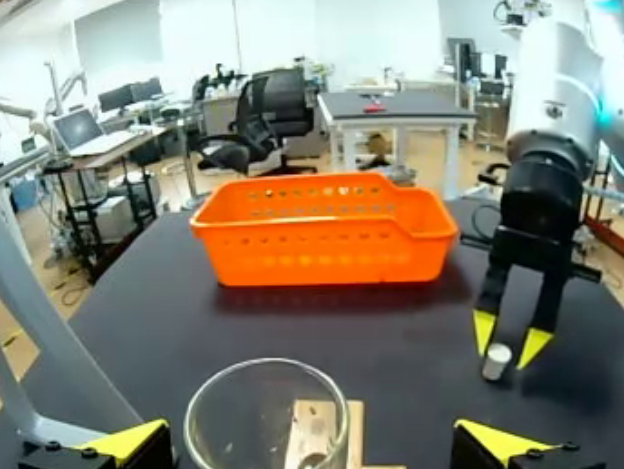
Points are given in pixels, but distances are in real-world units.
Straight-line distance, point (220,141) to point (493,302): 224.0 centimeters.
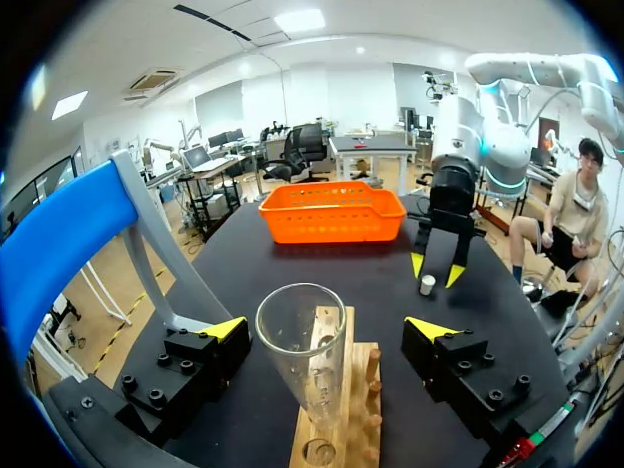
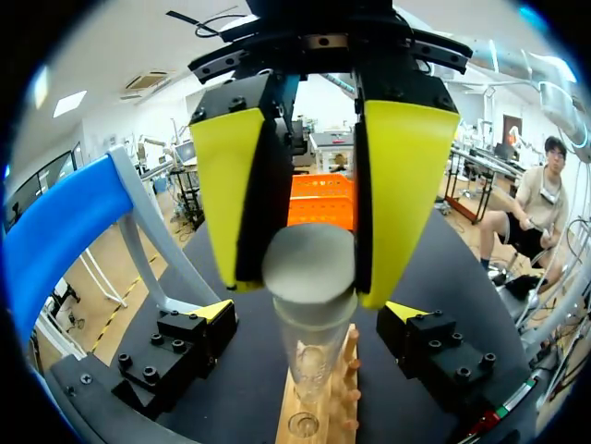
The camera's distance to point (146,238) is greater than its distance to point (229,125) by 195.7 centimeters.
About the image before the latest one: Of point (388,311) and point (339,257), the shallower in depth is point (388,311).
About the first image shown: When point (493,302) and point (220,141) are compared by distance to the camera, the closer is point (493,302).
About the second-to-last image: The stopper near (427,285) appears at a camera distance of 27.4 centimeters.
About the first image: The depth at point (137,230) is 245.4 centimeters.
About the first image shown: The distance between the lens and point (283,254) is 41.8 centimeters.
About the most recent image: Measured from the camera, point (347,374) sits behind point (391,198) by 8.4 centimeters.
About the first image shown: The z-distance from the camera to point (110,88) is 509.1 centimeters.
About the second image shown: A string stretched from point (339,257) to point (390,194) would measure 21.1 centimeters.
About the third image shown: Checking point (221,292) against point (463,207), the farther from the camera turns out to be point (463,207).
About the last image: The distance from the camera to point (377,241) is 6.7 centimeters.
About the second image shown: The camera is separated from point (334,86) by 405.3 centimeters.
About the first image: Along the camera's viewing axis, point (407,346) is 33.9 centimeters out.
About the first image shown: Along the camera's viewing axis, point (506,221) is 29.7 centimeters out.
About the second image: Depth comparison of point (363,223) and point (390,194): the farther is point (390,194).
